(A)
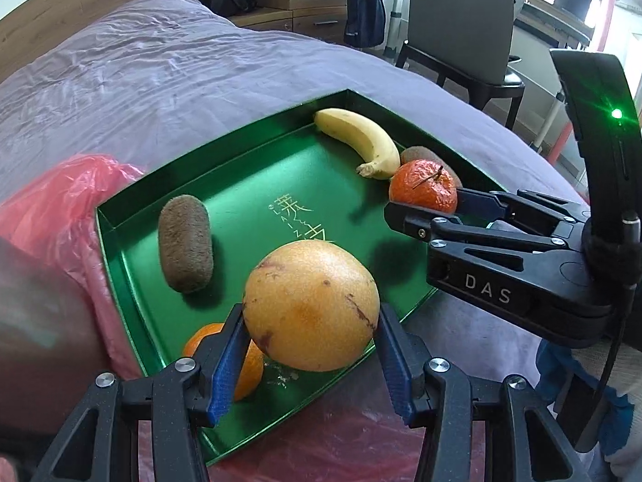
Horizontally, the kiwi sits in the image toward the left.
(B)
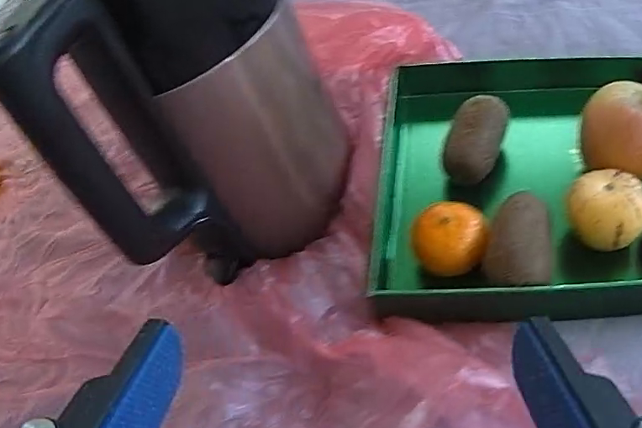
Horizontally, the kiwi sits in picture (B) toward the right.
